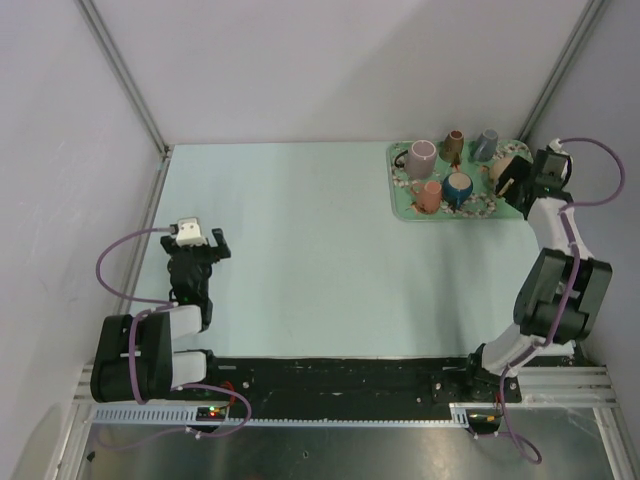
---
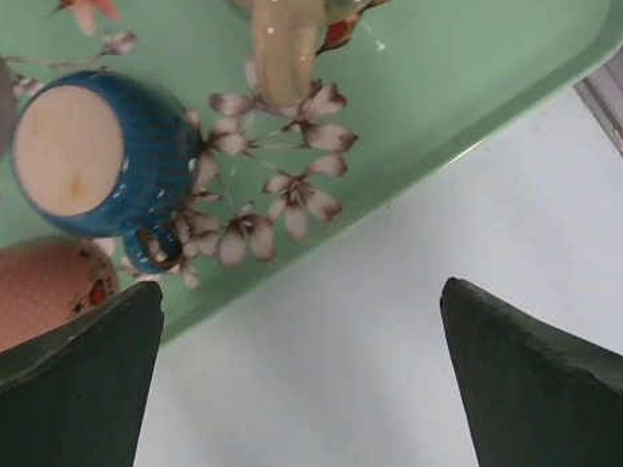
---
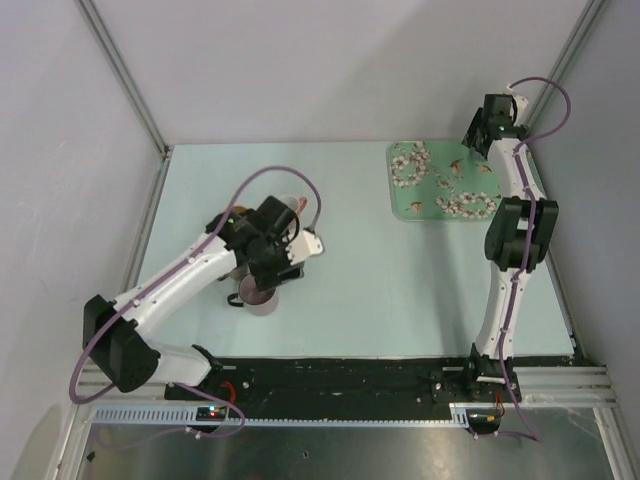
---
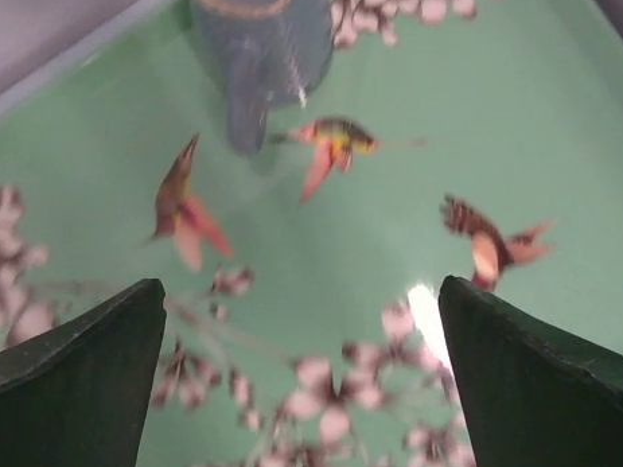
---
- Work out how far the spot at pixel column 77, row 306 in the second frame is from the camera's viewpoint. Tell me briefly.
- Roughly 28.2 cm.
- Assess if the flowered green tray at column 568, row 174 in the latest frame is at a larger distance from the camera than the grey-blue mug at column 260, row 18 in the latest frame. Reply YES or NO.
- YES
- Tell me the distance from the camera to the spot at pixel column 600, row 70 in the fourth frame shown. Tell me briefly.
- Looks like 27.8 cm.
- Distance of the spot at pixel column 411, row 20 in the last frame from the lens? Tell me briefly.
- About 28.5 cm.
